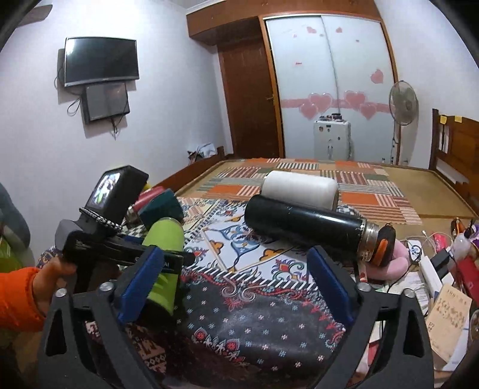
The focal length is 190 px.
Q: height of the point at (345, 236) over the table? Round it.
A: 2 inches
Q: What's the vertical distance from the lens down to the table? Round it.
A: 8 inches
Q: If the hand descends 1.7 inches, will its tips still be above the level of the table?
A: yes
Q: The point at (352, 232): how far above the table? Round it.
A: 2 inches
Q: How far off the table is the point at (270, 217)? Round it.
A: 2 inches
